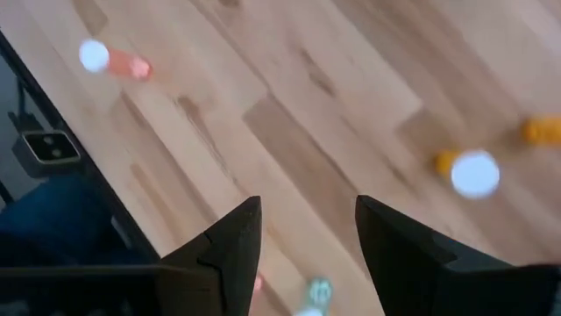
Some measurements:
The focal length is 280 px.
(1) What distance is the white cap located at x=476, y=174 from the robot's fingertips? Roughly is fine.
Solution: The gap is 13 cm.
